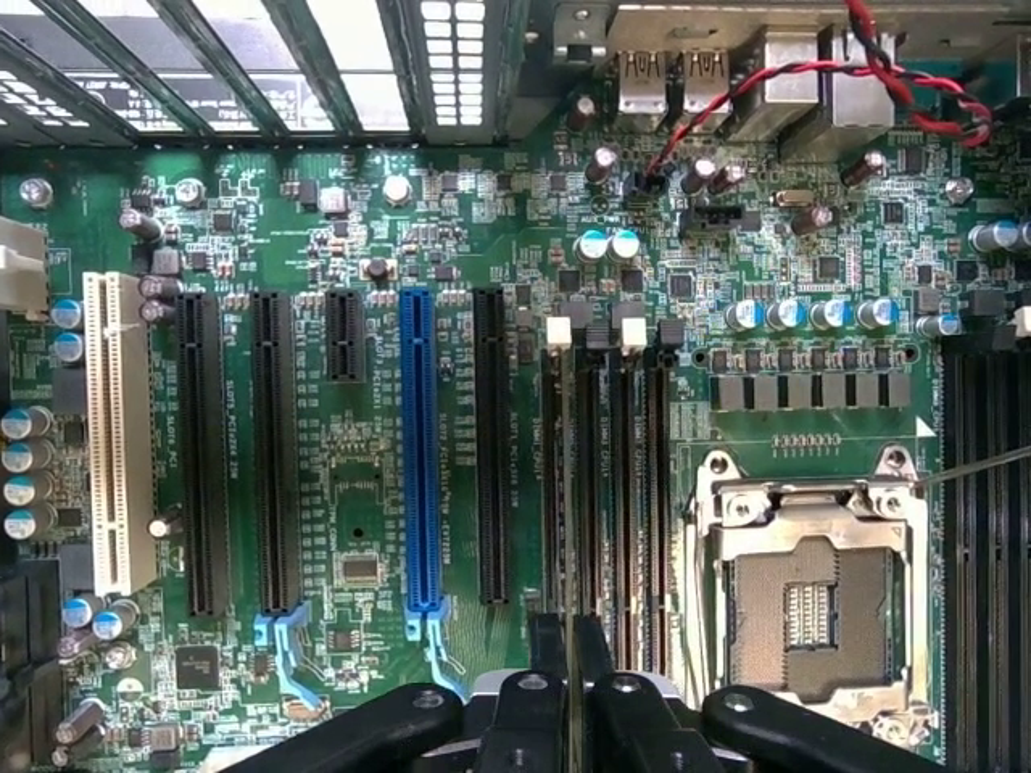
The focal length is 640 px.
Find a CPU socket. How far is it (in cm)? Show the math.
Location: (806, 604)
Opposite edges: (688, 586), (927, 586)
Span in the image = 927 − 688 = 239 px
Actual span ≈ 7.5 cm
Depth = focal length × actual span ÷ span in the image = 640 × 7.5 ÷ 239 = 20.1 cm
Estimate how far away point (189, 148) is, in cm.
17.9
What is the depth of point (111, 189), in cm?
17.8
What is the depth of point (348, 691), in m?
0.18
